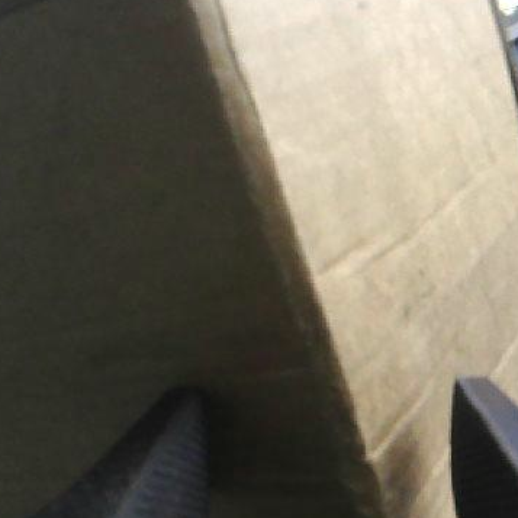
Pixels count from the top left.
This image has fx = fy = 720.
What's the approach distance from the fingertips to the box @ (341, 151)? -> 19 mm.
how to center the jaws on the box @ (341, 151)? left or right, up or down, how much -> Right: 2 mm, up: 44 mm.
